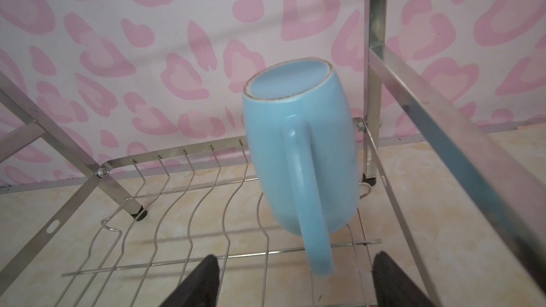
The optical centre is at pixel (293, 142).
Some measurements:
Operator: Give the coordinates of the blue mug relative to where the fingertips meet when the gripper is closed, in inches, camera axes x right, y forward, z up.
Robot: (0.2, 0.5, 1.7)
